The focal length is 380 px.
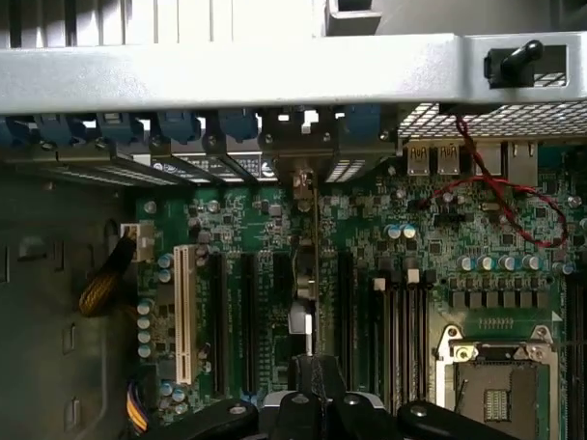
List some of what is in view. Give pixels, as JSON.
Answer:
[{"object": "thin strip", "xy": [303, 268]}]

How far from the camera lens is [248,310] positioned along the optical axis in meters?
0.242

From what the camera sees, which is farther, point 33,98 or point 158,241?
point 158,241

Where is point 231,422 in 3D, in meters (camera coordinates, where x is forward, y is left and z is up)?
(0.092, 0.015, -0.050)

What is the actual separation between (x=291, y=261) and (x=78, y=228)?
0.123 m

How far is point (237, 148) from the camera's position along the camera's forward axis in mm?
138

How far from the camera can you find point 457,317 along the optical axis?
242 millimetres

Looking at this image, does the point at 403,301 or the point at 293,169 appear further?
the point at 403,301

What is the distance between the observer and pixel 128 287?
243 millimetres

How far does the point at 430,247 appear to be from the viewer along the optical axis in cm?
24.3

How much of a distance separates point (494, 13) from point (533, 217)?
5.48 inches

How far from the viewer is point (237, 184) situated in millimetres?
246

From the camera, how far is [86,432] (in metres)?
0.199

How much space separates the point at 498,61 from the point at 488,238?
174 millimetres

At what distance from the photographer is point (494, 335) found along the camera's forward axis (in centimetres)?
24.2

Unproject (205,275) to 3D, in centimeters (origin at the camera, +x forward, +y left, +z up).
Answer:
(24.6, 5.7, -3.6)

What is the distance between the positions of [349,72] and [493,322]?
213 mm

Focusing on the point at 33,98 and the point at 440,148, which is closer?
the point at 33,98
